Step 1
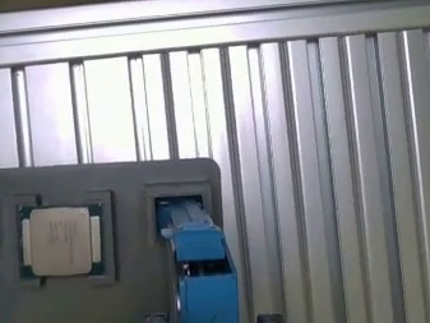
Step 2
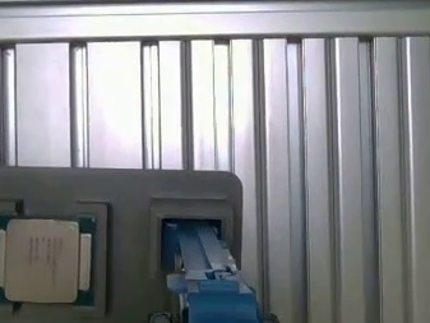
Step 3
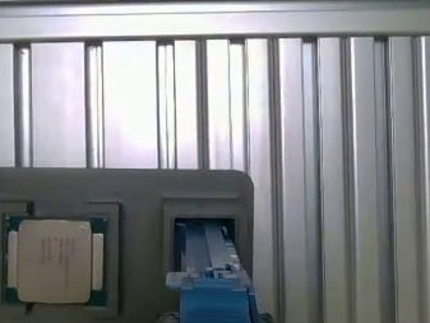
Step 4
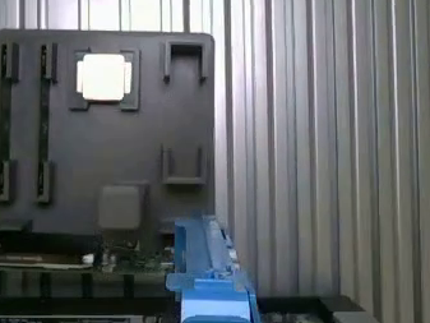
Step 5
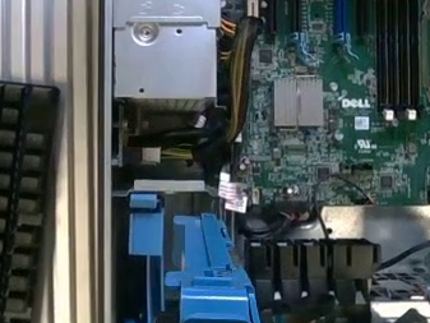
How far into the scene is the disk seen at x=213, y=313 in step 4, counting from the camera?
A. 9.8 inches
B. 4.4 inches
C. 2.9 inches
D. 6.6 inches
B. 4.4 inches
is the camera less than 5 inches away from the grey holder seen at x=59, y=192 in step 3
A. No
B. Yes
A. No
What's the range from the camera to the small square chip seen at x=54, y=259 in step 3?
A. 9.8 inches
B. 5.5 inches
A. 9.8 inches
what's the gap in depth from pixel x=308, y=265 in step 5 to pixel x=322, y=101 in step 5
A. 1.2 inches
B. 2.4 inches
B. 2.4 inches
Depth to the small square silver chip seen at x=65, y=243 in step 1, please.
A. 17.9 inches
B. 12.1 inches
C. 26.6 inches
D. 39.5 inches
B. 12.1 inches
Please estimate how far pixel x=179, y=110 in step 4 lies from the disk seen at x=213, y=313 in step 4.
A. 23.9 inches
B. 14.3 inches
B. 14.3 inches
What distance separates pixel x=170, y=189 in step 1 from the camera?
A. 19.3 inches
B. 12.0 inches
B. 12.0 inches
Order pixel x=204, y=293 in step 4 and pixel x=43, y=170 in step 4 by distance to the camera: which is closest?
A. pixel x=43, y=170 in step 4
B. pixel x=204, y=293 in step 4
B. pixel x=204, y=293 in step 4
